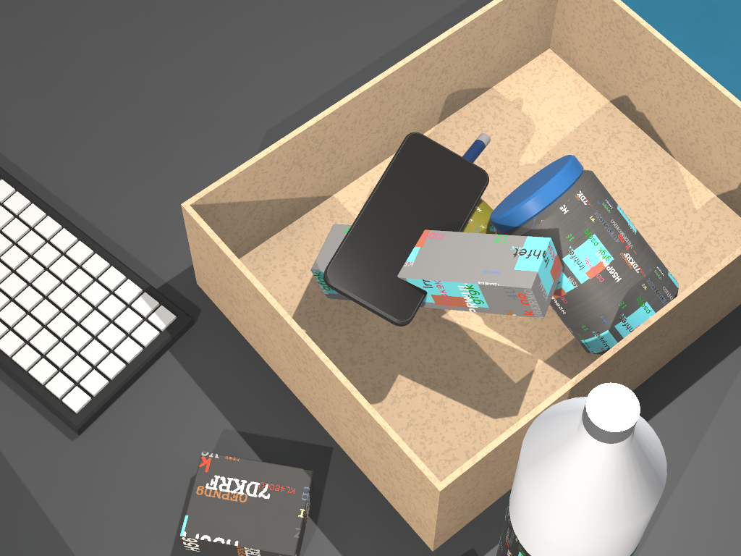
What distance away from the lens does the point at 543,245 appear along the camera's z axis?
1.051m

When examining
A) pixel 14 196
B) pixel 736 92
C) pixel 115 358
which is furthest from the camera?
pixel 736 92

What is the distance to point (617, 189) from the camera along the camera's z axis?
123.7 centimetres

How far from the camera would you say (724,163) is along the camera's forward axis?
1.196m

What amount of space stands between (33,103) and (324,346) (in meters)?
0.361

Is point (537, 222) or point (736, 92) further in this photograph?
point (736, 92)

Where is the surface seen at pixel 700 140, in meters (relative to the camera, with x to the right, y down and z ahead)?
(0.277, -0.115, 1.207)

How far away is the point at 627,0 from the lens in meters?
2.287

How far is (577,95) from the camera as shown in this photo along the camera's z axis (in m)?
1.288

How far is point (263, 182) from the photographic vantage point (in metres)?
1.138

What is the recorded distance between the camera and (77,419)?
1.114m

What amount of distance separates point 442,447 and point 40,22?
1.838ft

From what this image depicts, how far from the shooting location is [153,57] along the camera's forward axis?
1312 mm

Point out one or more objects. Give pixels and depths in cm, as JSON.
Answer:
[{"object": "box", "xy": [471, 271], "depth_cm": 106.0}]

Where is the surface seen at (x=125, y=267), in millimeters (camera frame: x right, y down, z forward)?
(-202, -9, 1184)

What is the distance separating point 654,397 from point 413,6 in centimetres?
44.4

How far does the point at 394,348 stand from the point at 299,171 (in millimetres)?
162

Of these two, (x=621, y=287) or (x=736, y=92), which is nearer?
(x=621, y=287)
